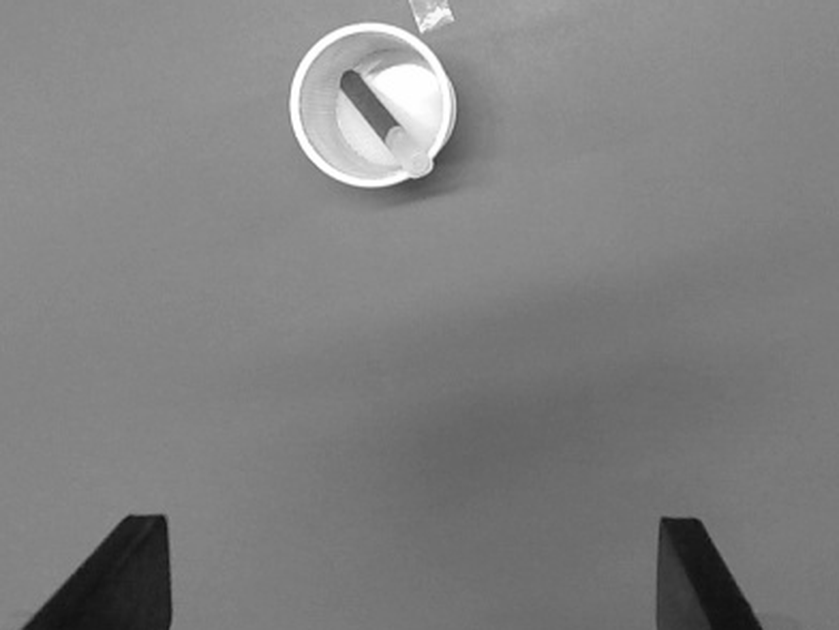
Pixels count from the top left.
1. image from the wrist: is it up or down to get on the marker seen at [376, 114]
Up
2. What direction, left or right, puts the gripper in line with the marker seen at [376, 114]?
Left
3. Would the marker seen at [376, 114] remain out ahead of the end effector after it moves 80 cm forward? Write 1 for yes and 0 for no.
0
